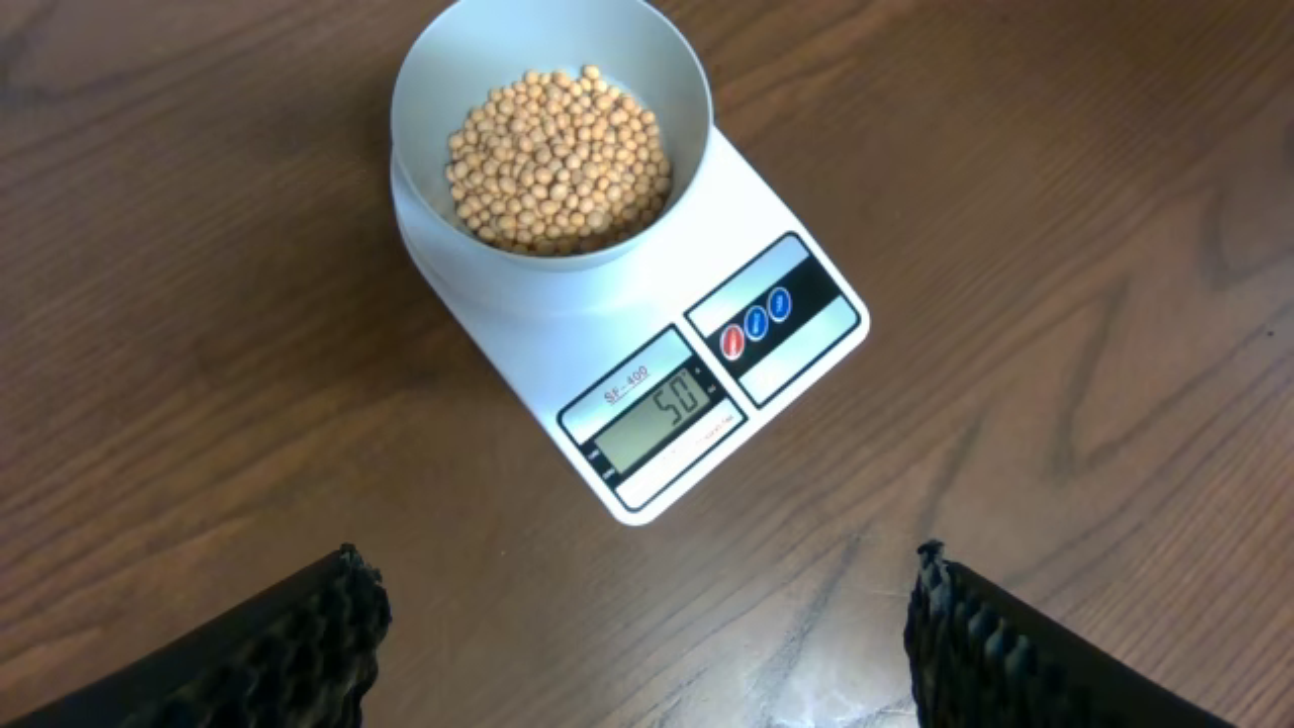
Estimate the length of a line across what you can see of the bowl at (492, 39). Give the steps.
Actual size ≈ 11.6 cm
Opposite edges: (393, 135), (708, 135)
Apparent size = 708 - 393 = 315 px
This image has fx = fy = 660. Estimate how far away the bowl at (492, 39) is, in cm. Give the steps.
Distance = focal length · actual size / apparent size = 660 · 11.6 / 315 = 24.3 cm
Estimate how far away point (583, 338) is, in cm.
29.0
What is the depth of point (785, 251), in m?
0.309
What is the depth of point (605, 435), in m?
0.286
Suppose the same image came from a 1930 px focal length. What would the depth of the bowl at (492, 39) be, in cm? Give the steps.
Distance = focal length · actual size / apparent size = 1930 · 11.6 / 315 = 71.1 cm
